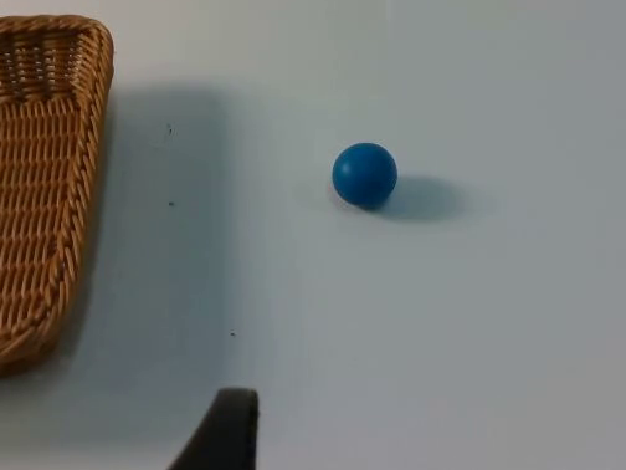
Which is the far one, pixel (198, 24) or the ball located at (364, 174)? Use a full sentence.

Comparing the ball located at (364, 174) and pixel (198, 24), the more distant object is pixel (198, 24).

How far away does pixel (447, 418) sit from the point where this was shot? Use a full sentence.

Pixel (447, 418) sits 42.9 cm from the camera.

Estimate how far the ball located at (364, 174) lies from pixel (430, 1) in the physical scene. Use a full sentence.

distance from pixel (430, 1) to the ball located at (364, 174) is roughly 27.7 cm

What is the depth value of pixel (99, 281)? Use a full sentence.

The range from the camera to pixel (99, 281) is 49.7 cm.

Give the 3D distance separating pixel (395, 151) and pixel (198, 24). Use a full sentence.

The distance separating pixel (395, 151) and pixel (198, 24) is roughly 24.3 cm.

